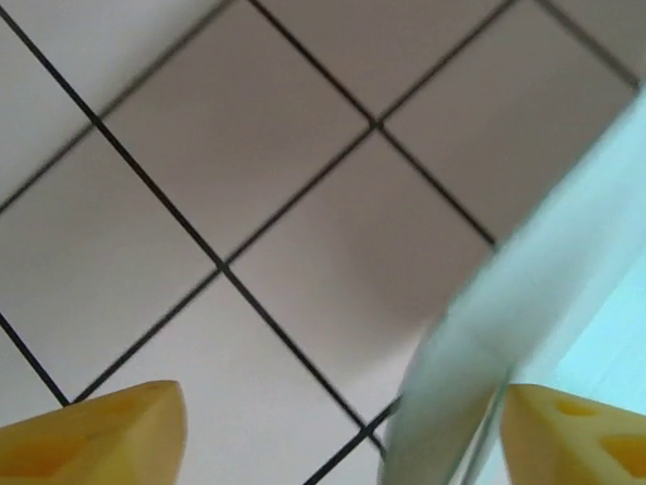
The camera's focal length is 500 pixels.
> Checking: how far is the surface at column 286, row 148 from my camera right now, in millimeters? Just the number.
240
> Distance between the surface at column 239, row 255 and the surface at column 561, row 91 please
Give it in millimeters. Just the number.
170
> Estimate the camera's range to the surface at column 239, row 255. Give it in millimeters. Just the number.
239
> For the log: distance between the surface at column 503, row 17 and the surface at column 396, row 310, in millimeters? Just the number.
150
